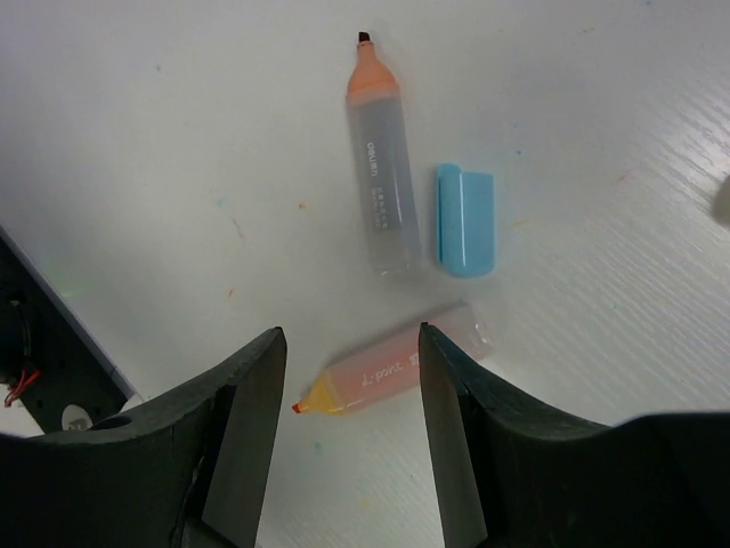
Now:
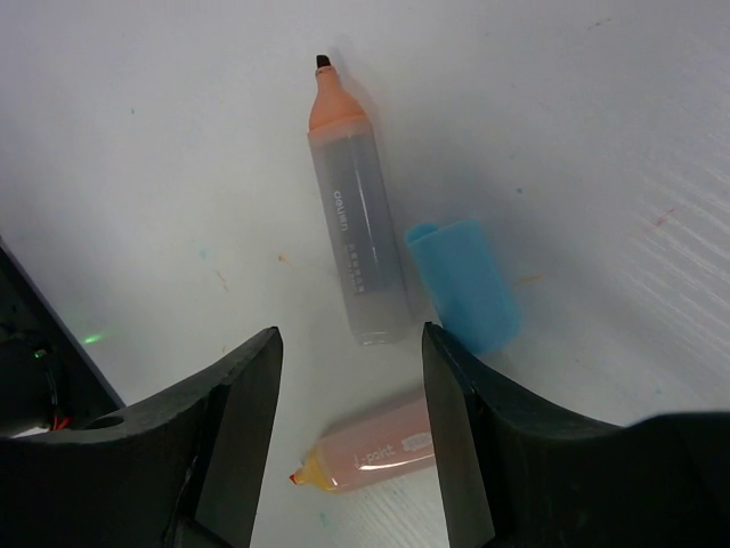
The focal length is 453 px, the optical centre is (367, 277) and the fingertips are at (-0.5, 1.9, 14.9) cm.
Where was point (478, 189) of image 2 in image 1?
[485, 149]
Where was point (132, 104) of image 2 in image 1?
[162, 63]
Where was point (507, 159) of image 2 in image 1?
[510, 127]
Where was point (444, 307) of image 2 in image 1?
[454, 240]
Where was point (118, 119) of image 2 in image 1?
[143, 76]
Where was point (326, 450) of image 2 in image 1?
[333, 374]
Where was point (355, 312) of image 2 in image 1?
[374, 246]
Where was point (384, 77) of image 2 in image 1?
[413, 55]
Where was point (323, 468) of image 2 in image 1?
[329, 392]
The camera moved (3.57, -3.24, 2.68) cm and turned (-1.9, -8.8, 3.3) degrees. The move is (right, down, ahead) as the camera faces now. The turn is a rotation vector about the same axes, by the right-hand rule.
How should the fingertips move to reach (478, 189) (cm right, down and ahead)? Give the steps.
In image 1: (485, 149)
Lens distortion: small
With the camera's turn undone = (485, 149) rotated by (1.9, 8.8, -3.3) degrees = (556, 116)
Shift in x = 556 - 478 = 78 px
Pixels from centre = 556 - 367 = 189 px
Depth = (focal length · move right - pixels from centre · move ahead) / shift = (453 · 3.57 - 189 · 2.68) / 78 = (1617.21 - 506.52) / 78 = 1110.69 / 78 = 14.2 cm
Right of the camera = (x - centre x) · depth / focal length = (478 - 367) · 14.2 / 453 = 3.5 cm
Down from the camera = (y - centre y) · depth / focal length = (189 - 277) · 14.2 / 453 = -2.8 cm
Offset = (right, down, depth) - fingertips = (3.5, -2.8, 14.2) - (-0.5, 1.9, 14.9) = (4.0, -4.7, -0.7) cm
Would closing now pinch that exact spot? no
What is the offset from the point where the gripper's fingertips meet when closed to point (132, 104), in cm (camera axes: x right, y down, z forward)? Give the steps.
In image 1: (162, 63)
Lens distortion: small
With the camera's turn undone = (162, 63) rotated by (1.9, 8.8, -3.3) degrees = (227, 67)
Shift in x = 227 - 132 = 95 px
Pixels from centre = 227 - 367 = -140 px
Depth = (focal length · move right - pixels from centre · move ahead) / shift = (453 · 3.57 - (-140) · 2.68) / 95 = (1617.21 - (-375.2)) / 95 = 1992.41 / 95 = 21.0 cm
Right of the camera ≈ -11.0 cm
Down from the camera ≈ -8.2 cm
Offset = (right, down, depth) - fingertips = (-11.0, -8.2, 21.0) - (-0.5, 1.9, 14.9) = (-10.5, -10.1, 6.1) cm
Would closing now pinch that exact spot? no
